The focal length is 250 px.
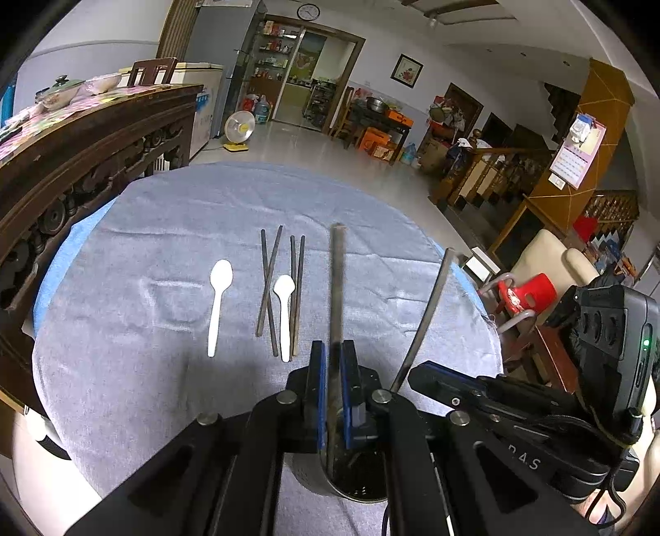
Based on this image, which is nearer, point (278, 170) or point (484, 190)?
point (278, 170)

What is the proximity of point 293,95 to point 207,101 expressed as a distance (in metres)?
2.95

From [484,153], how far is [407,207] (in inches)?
48.71

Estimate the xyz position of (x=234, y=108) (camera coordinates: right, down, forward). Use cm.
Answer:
(-118.4, -219.1, 247.6)

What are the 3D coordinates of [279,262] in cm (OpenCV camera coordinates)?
(-8.3, -3.3, 41.6)

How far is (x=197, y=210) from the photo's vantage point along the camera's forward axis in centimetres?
43.7

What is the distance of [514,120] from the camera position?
3.28m

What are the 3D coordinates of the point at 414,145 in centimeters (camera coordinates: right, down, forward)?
(157.7, -250.1, 394.2)

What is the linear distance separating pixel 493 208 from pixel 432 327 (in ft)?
9.67

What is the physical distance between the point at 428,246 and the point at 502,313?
1431 millimetres

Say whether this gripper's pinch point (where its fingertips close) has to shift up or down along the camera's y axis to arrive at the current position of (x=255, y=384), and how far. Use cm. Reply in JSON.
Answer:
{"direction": "down", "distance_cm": 8.3}

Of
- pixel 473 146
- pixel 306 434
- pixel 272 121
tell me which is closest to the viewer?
pixel 306 434

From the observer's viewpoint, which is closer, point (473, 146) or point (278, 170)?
point (278, 170)

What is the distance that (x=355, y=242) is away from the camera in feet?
1.76

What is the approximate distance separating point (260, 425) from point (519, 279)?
6.337ft

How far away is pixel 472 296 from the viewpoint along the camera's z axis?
1.801ft

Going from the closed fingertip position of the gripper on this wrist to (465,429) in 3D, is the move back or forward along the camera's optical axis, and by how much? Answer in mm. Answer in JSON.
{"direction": "back", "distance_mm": 71}

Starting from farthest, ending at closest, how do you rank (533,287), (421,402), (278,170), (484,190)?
(484,190) → (533,287) → (278,170) → (421,402)

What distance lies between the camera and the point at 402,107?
348.0 cm

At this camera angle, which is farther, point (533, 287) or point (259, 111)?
point (259, 111)

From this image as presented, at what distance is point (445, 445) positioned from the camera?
0.06 m

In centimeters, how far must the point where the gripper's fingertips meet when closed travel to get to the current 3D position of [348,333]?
23.7

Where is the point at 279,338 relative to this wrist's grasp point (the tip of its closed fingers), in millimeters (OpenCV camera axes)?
(-63, 38, 187)

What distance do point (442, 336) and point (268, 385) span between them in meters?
0.32

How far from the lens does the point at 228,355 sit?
27.6 centimetres

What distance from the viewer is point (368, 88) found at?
10.759 feet

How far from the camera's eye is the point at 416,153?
159.31 inches
